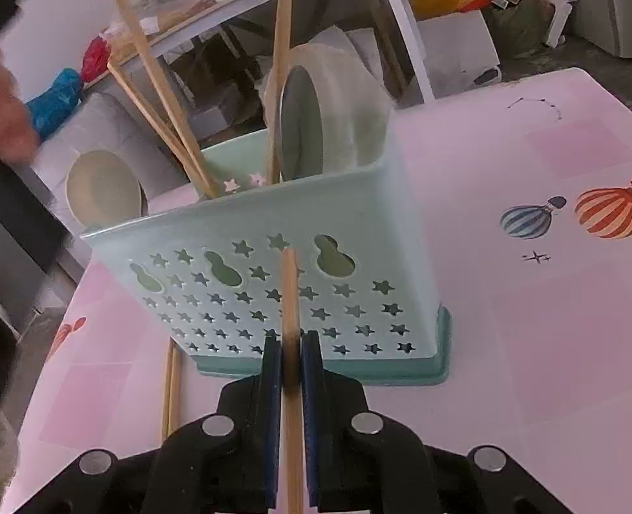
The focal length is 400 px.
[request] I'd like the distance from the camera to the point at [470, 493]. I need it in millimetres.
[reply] Depth: 62 mm.
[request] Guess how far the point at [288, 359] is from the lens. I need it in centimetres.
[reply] 11.4 cm, roughly.
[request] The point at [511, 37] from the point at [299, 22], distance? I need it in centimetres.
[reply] 102.4 cm
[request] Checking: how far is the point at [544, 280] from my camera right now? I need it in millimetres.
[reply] 229 mm from the camera.
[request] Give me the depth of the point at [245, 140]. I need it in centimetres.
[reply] 20.8 cm, roughly.
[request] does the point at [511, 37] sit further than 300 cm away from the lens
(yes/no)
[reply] no
